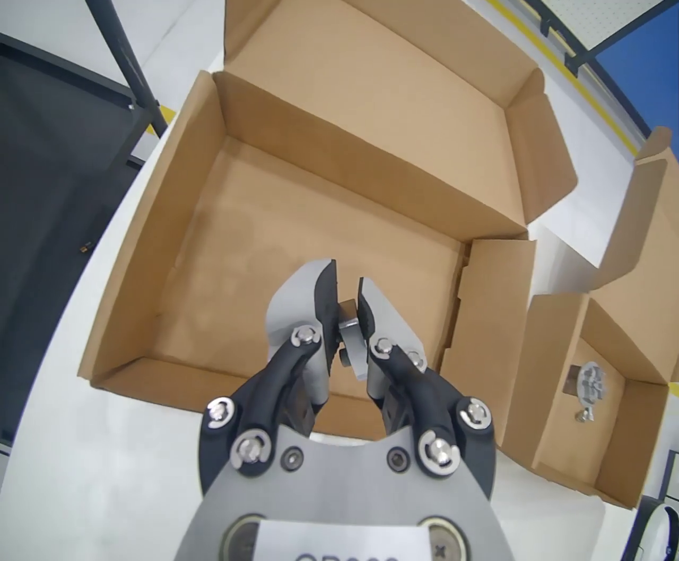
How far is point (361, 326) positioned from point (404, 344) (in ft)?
0.09

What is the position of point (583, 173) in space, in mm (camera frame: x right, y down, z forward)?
(1420, -626, 1366)

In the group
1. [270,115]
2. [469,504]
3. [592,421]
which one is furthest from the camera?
[592,421]

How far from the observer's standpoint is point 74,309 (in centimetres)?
19.2

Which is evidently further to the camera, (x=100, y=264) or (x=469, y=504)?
(x=100, y=264)

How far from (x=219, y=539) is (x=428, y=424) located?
0.05 meters

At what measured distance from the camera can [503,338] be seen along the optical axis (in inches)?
9.68

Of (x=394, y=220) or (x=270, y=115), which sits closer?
(x=270, y=115)

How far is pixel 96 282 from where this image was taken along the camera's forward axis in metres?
0.20

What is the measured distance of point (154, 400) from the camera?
15.0 cm

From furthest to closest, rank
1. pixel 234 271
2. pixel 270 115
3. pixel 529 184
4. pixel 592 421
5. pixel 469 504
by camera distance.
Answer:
pixel 592 421 → pixel 529 184 → pixel 234 271 → pixel 270 115 → pixel 469 504

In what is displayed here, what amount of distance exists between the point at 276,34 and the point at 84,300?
27.6cm

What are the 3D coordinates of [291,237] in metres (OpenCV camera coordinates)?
(-0.045, -0.044, 0.247)

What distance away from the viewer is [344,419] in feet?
0.70

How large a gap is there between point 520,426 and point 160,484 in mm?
365

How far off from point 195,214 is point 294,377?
0.20 metres

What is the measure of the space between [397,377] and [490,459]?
3.2 cm

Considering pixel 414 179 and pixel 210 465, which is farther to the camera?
pixel 414 179

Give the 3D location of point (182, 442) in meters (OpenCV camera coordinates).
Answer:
(-0.133, 0.137, 0.209)

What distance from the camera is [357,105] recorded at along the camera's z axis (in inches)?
8.43

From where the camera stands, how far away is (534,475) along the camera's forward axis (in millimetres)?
332

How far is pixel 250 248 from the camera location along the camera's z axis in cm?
23.5

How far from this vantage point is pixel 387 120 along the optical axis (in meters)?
0.22
